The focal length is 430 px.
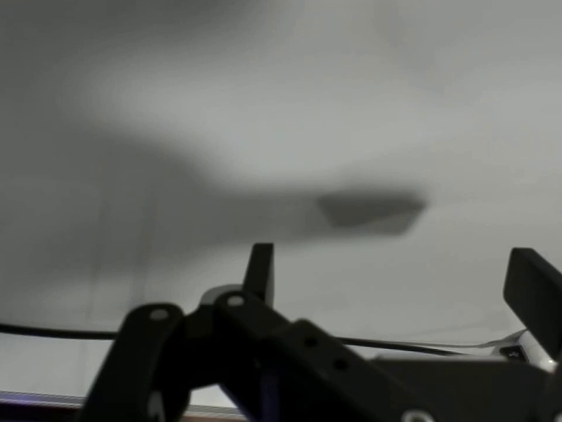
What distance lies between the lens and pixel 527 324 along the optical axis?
13.8 centimetres

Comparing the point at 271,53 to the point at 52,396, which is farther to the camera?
the point at 52,396

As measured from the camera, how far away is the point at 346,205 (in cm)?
19.3

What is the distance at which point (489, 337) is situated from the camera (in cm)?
33.1

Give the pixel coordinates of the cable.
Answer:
[27, 330]

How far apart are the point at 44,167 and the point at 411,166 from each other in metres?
0.140

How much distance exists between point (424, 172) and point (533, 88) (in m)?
0.051

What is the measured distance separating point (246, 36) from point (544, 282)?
119mm

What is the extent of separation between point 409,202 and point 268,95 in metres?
0.088

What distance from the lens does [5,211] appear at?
0.572ft

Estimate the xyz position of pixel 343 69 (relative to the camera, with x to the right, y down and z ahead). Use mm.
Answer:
(21, -47, 141)

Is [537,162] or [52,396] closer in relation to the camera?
[537,162]

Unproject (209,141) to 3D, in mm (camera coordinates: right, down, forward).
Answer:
(-26, -25, 158)

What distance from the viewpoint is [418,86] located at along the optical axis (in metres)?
0.148

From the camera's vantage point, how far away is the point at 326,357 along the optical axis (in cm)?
8.6

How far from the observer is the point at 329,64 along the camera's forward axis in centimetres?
13.9

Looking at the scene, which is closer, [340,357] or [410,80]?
[340,357]

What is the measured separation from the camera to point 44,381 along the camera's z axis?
0.284 metres
